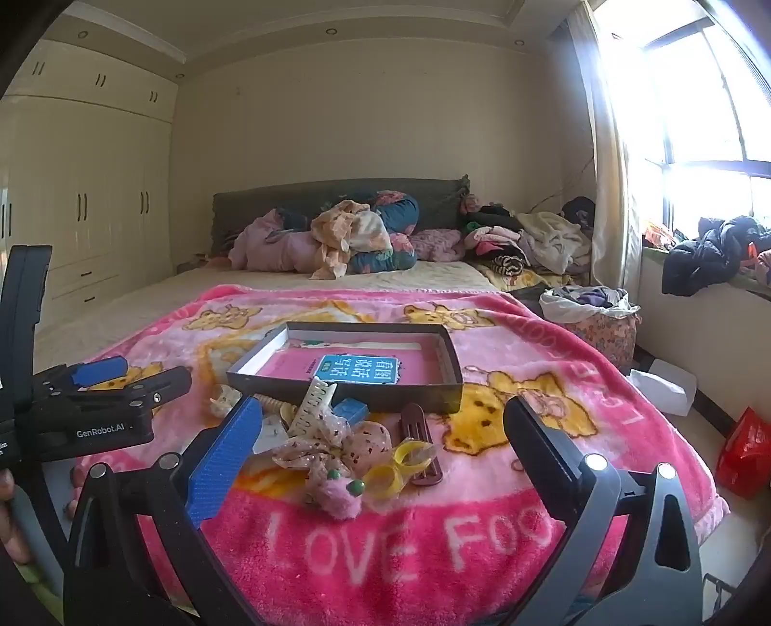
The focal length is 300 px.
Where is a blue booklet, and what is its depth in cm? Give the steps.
Position in the image: (336, 368)
Edge pixels: (317, 367), (398, 371)
Apparent size = √((398 − 317)² + (371 − 367)²) = 81 px
Actual size ≈ 12.5 cm
Distance = focal length × actual size / apparent size = 300 × 12.5 / 81 = 46.3 cm
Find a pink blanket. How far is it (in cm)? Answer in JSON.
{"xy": [458, 548], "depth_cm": 16.8}
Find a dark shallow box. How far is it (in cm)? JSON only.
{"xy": [437, 392], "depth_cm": 32.9}
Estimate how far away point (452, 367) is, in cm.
41.1
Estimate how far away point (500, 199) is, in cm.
225.5
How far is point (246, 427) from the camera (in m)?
0.098
